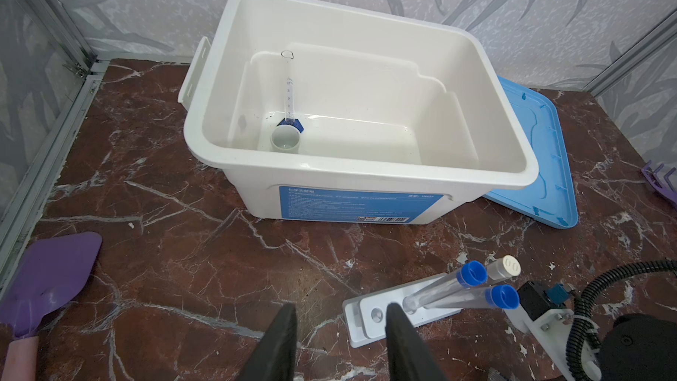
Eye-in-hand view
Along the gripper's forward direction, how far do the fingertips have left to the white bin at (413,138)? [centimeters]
It's 38.2 centimeters.

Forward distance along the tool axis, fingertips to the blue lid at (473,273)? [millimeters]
81 millimeters forward.

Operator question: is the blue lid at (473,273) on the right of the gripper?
Yes

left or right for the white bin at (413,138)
For the white bin at (413,138), it's right.

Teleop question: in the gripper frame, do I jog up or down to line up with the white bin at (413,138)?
Go down.

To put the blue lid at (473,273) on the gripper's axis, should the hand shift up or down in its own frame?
It's down in the gripper's frame.

